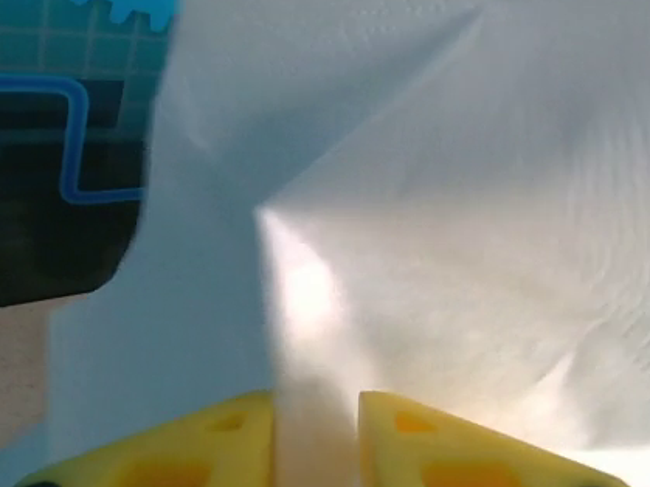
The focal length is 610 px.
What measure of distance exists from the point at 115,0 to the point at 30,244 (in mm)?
281

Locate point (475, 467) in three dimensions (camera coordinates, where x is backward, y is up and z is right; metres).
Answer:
(-0.072, -0.026, 0.017)

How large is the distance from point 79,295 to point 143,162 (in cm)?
20.3

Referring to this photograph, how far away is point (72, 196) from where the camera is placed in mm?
603

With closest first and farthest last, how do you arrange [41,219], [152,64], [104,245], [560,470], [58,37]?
[560,470] < [58,37] < [152,64] < [41,219] < [104,245]

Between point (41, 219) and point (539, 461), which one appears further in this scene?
point (41, 219)

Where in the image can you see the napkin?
(512, 138)

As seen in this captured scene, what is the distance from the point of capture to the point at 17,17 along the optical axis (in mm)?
448

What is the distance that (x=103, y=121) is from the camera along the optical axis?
21.95 inches

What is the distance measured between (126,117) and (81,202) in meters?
0.110

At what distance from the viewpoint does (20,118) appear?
51.2 cm

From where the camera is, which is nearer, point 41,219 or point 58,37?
point 58,37

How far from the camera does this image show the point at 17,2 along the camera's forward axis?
0.440m

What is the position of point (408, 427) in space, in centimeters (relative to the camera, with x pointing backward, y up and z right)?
(-8.1, -2.4, 1.1)

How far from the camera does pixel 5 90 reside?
0.487 meters

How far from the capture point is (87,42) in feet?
1.617

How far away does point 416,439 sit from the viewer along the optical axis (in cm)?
7.5
